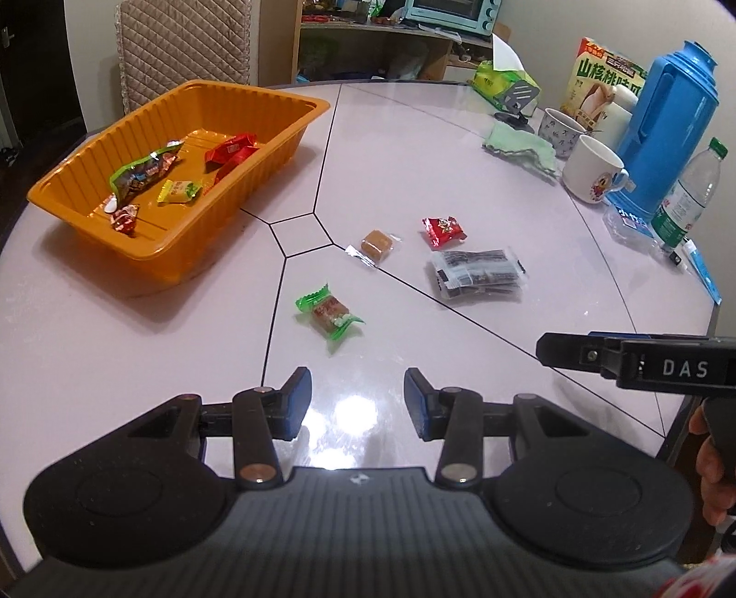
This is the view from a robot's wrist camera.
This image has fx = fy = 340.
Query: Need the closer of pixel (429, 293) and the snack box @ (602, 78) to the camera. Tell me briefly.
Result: I'd say pixel (429, 293).
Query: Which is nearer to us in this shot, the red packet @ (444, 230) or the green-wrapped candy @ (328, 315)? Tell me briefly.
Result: the green-wrapped candy
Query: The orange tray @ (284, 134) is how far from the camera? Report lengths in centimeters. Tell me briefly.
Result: Somewhere near 28.7 cm.
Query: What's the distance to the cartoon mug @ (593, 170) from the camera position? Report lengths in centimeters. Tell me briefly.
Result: Roughly 39.2 cm from the viewpoint.
